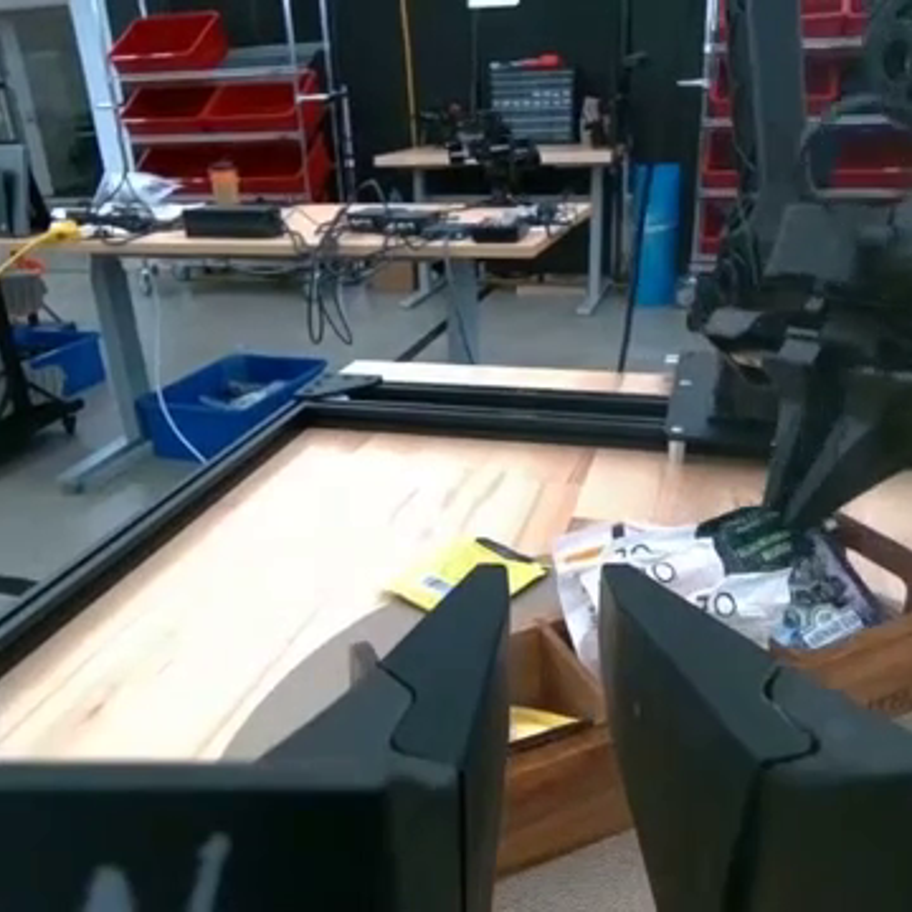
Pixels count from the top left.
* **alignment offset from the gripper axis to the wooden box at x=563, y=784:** right: 0.02 m / down: 0.15 m
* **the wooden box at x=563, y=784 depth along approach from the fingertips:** 0.14 m
